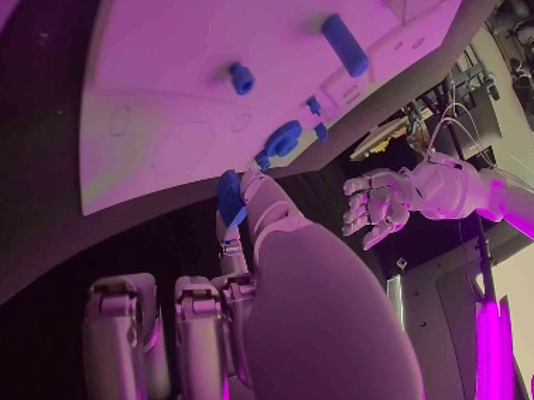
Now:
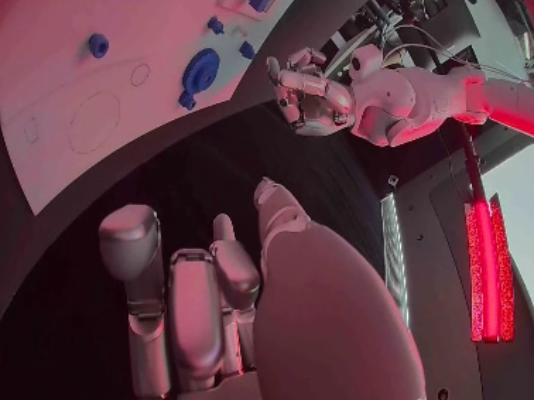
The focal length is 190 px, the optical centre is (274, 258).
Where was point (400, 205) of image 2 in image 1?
[406, 289]
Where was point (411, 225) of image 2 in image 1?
[415, 310]
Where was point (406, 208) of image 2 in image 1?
[411, 293]
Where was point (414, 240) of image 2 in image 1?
[417, 326]
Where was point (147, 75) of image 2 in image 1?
[246, 126]
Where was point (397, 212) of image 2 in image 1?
[402, 296]
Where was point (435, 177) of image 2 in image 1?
[443, 266]
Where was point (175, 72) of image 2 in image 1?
[265, 133]
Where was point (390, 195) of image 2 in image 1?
[397, 277]
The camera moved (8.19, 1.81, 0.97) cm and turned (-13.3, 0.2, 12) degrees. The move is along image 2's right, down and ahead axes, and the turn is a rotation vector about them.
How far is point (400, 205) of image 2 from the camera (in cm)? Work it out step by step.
Match in image 1: (406, 289)
Lens distortion: too large to triangulate
Estimated depth ≈ 212.0 cm
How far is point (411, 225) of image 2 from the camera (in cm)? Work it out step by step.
Match in image 1: (415, 310)
Lens distortion: too large to triangulate
Estimated depth ≈ 180.3 cm
